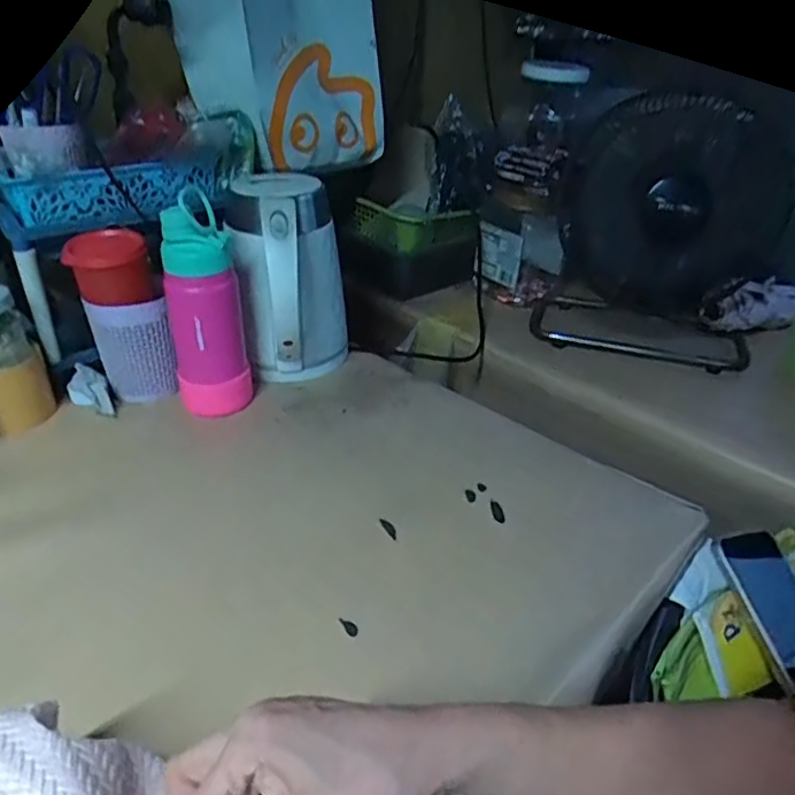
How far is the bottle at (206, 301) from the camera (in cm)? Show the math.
Edges: (187, 186), (221, 416)
Physical span ≈ 24.1 cm
Span in pixels = √((221 − 187)² + (416 − 186)²) = 232 px
Focal length ≈ 650 px
Depth = focal length × physical span / span in pixels = 650 × 24.1 / 232 = 67.5 cm
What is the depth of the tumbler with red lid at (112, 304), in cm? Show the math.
Edges: (96, 231), (152, 401)
Physical span ≈ 19.2 cm
Span in pixels = √((152 − 96)² + (401 − 231)²) = 179 px
Depth = focal length × physical span / span in pixels = 650 × 19.2 / 179 = 69.7 cm
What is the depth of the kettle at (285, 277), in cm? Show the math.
Edges: (268, 172), (308, 379)
Physical span ≈ 23.8 cm
Span in pixels = √((308 − 268)² + (379 − 172)²) = 211 px
Depth = focal length × physical span / span in pixels = 650 × 23.8 / 211 = 73.3 cm
